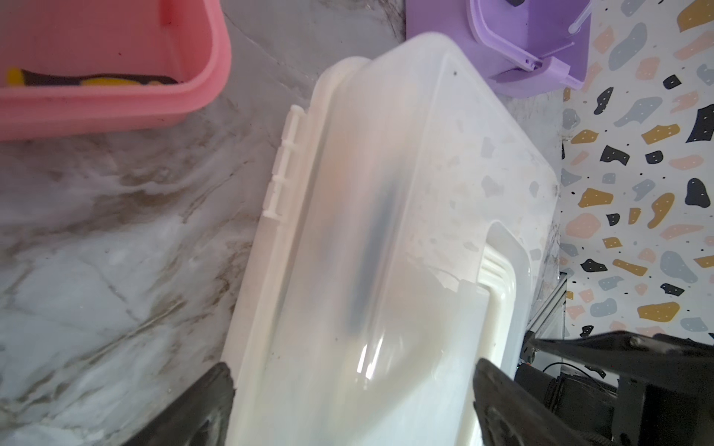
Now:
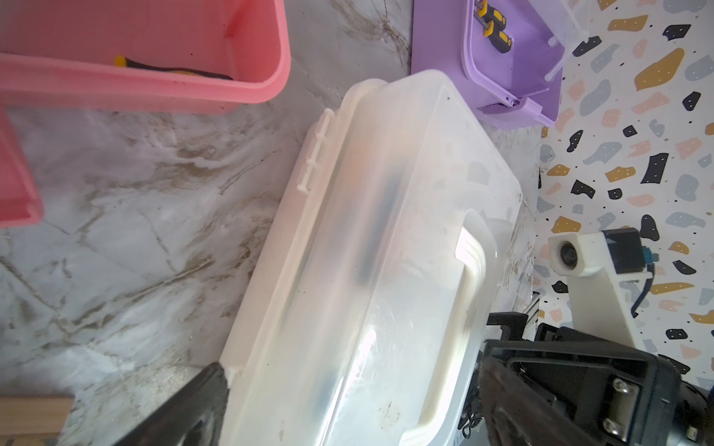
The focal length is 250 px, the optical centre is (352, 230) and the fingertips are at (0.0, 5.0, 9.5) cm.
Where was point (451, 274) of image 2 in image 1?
[474, 308]
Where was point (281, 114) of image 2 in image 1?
[249, 115]
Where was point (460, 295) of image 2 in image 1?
[487, 328]
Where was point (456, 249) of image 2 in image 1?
[478, 273]
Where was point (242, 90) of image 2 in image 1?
[172, 96]
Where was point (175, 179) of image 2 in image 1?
[122, 213]
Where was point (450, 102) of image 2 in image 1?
[457, 77]
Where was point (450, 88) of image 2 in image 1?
[457, 58]
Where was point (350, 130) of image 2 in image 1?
[325, 131]
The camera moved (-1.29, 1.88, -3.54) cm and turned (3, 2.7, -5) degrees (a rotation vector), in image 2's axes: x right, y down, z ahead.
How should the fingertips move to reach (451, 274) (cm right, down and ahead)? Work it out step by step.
Match in image 1: (474, 308)
Lens distortion: small
Without the rotation = (474, 308) rotated by (-3, -2.7, 5) degrees = (454, 331)
Shift in y = 331 − 274 = 57 px
Pixels from centre = 331 − 230 = 101 px
Depth = (focal length × move down − pixels from centre × move ahead) ÷ shift = (250 × 1.88 − 101 × (-3.54)) ÷ 57 = (470 − (-357.54)) ÷ 57 = 827.54 ÷ 57 = 14.5 cm
Right of the camera ≈ 5.7 cm
Down from the camera ≈ 2.4 cm
Offset = (right, down, depth) − fingertips = (5.7, 2.4, 14.5) − (0.0, 5.0, 9.5) = (5.7, -2.6, 5.0) cm
Is that point where the fingertips would close? no
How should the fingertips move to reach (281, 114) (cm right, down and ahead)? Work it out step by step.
Match in image 1: (249, 115)
Lens distortion: small
Without the rotation = (249, 115) rotated by (-3, -2.7, 5) degrees = (247, 119)
Shift in x = 247 − 281 = -34 px
Pixels from centre = 247 − 352 = -105 px
Depth = (focal length × move right − pixels from centre × move ahead) ÷ shift = (250 × (-1.29) − (-105) × (-3.54)) ÷ (-34) = (-322.5 − 371.7) ÷ (-34) = -694.2 ÷ (-34) = 20.4 cm
Right of the camera ≈ -5.8 cm
Down from the camera ≈ -8.9 cm
Offset = (right, down, depth) − fingertips = (-5.8, -8.9, 20.4) − (0.0, 5.0, 9.5) = (-5.8, -13.9, 10.9) cm
Is that point where the fingertips would close? no
